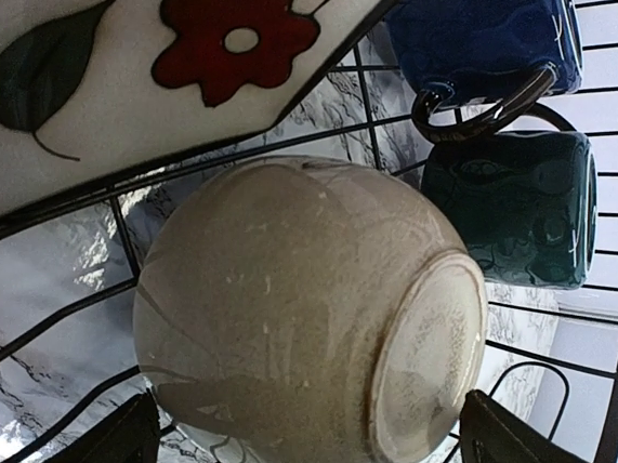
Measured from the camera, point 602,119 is thirty-one centimetres away.
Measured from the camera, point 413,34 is fifteen centimetres away.
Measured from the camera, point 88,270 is ten centimetres away.
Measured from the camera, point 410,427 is eight centimetres away.
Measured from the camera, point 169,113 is eight centimetres away.
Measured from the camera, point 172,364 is eight centimetres away.
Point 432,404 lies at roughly eight centimetres from the camera.
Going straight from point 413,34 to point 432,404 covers sixteen centimetres.
